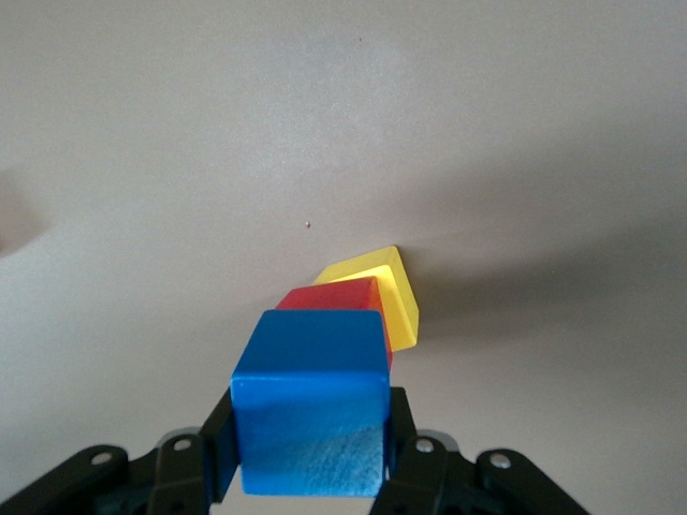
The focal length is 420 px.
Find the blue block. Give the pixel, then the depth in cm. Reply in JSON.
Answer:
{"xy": [310, 402], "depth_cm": 13.3}

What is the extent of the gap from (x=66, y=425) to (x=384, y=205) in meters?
0.338

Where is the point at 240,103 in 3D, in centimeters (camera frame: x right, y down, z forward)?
(-6.6, -9.8, 26.0)

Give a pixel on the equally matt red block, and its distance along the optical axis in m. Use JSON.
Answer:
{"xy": [337, 295], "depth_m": 0.199}

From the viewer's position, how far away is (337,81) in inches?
9.71

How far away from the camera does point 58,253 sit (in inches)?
12.40

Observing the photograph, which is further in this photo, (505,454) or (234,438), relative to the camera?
(234,438)

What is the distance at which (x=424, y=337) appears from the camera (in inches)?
10.94

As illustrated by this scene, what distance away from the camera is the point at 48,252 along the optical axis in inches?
12.44

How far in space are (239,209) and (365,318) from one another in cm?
14.8

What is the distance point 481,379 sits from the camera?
0.278m

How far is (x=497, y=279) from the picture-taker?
0.260 m

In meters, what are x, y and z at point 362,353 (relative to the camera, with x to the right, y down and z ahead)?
(0.005, 0.032, 0.142)

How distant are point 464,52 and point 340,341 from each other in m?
0.180

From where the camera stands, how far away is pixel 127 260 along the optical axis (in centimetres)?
30.5

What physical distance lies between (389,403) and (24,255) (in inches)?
12.96

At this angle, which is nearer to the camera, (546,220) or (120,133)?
(546,220)

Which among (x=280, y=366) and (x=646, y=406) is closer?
(x=280, y=366)

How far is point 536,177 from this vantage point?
24.1 centimetres
